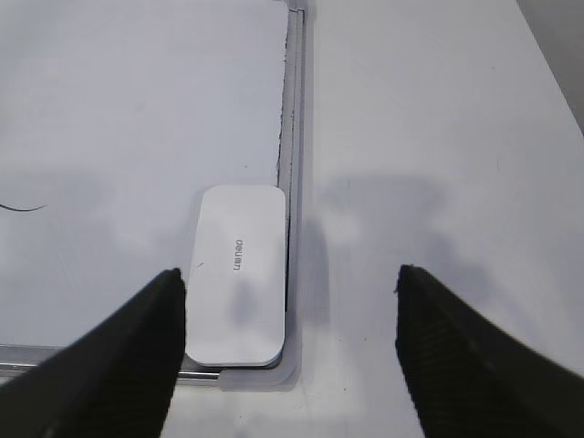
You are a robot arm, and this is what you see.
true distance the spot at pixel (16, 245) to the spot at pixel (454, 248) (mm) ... 333
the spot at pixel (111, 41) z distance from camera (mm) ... 489
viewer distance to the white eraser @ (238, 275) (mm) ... 287
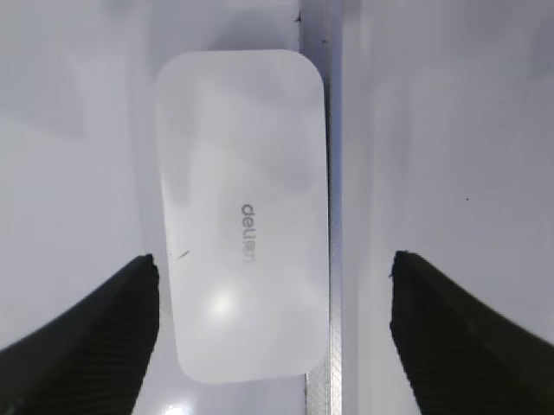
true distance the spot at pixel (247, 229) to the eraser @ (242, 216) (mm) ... 5
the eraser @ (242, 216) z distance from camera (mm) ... 156
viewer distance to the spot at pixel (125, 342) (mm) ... 95
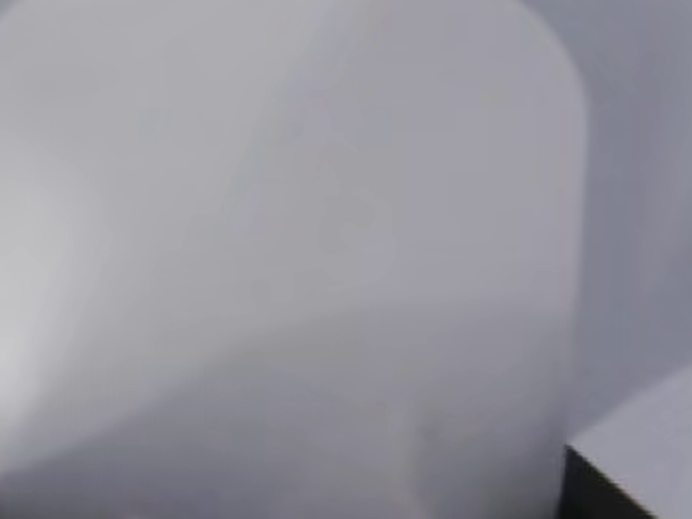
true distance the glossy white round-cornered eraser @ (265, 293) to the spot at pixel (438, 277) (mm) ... 17
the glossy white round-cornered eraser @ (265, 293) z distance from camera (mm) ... 97
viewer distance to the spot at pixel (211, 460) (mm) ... 100
